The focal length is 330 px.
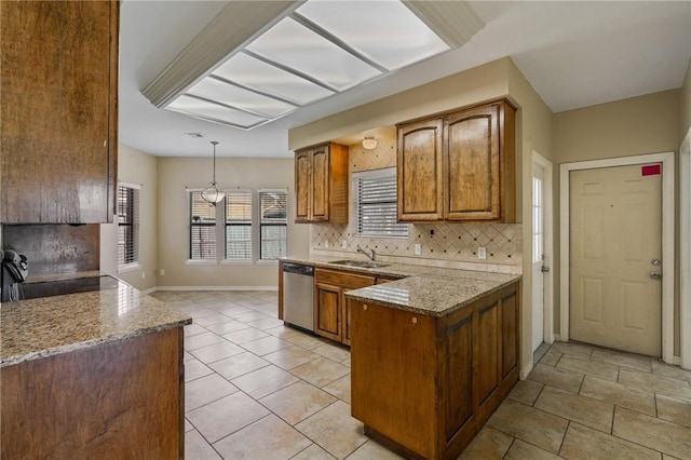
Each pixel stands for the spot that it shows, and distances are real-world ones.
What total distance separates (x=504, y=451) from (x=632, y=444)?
2.76 ft

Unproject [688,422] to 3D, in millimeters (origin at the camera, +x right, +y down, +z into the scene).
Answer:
(2406, 1352, 2330)

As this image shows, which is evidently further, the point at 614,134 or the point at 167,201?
the point at 167,201

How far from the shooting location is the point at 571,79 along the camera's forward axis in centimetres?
309

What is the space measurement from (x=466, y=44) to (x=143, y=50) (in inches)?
100

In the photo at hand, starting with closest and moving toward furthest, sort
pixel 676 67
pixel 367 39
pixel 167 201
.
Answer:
pixel 367 39 < pixel 676 67 < pixel 167 201

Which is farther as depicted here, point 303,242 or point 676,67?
point 303,242

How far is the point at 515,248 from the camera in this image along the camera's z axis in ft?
9.83

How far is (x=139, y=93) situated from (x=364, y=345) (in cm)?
346

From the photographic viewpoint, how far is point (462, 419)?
6.69ft

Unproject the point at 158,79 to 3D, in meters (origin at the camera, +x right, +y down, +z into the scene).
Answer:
(-1.73, -1.39, 3.07)

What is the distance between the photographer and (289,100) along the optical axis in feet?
10.6

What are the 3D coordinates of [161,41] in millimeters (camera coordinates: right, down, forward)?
(-1414, -1447, 2551)

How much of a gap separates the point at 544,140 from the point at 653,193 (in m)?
1.19

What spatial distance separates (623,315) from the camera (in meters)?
3.60

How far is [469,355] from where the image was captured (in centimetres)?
209

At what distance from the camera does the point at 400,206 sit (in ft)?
11.4

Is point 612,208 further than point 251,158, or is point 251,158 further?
point 251,158

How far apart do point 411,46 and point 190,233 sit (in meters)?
6.15

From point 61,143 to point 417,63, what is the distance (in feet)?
7.48

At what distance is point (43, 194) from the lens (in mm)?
1217

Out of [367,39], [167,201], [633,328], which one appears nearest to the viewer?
[367,39]

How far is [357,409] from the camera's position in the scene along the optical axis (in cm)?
221
